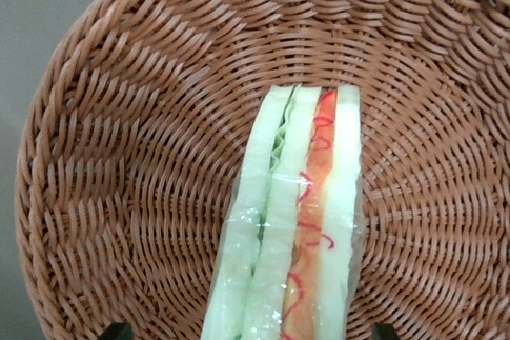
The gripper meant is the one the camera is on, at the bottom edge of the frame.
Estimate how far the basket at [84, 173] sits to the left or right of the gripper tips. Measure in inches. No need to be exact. Left 4 inches
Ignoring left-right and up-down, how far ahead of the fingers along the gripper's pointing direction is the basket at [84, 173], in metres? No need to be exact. 0.07 metres
